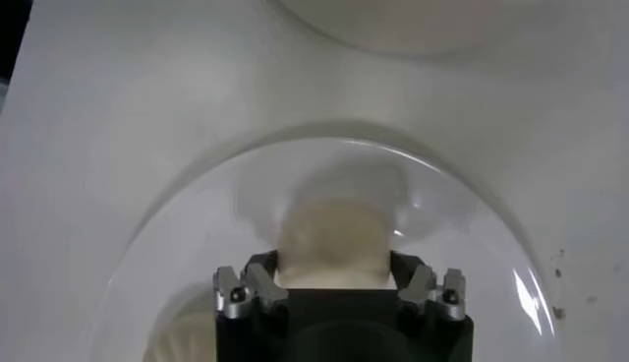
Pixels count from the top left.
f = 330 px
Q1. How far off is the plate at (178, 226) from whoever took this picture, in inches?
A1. Around 8.8 inches.

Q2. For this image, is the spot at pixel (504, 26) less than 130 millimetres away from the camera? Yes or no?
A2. No.

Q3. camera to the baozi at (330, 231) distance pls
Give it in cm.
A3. The baozi at (330, 231) sits about 23.7 centimetres away.

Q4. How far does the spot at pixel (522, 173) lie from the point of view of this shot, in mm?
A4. Roughly 259 millimetres.

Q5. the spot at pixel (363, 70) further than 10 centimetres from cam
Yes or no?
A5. Yes.

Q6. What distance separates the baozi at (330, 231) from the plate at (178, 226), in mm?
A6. That's roughly 107 millimetres.

